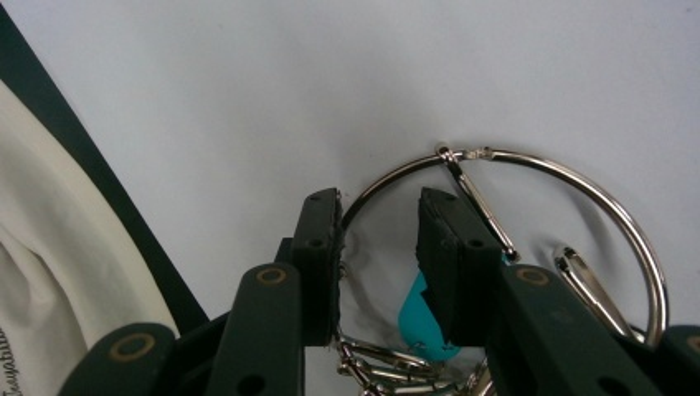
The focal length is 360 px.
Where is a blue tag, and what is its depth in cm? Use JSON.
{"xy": [418, 325], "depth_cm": 11.7}
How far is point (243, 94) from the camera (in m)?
0.117
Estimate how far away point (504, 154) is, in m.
0.101
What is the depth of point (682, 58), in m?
0.087
